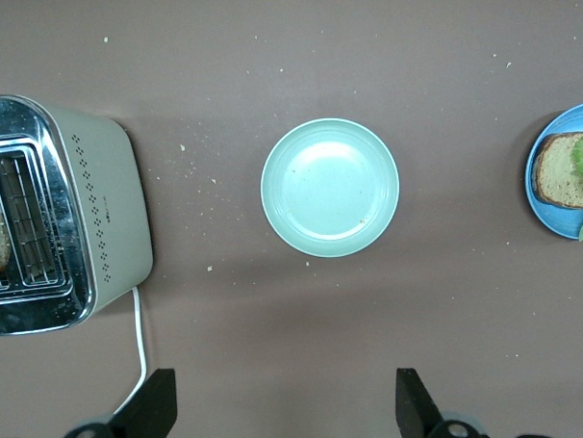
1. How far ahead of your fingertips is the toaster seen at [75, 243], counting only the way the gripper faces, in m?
Roughly 0.225 m.
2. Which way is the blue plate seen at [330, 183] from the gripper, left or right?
Right.
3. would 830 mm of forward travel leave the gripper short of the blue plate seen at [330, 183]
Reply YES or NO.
NO.
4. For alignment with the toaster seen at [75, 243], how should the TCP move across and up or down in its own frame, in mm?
236 mm to the left; 34 mm up.
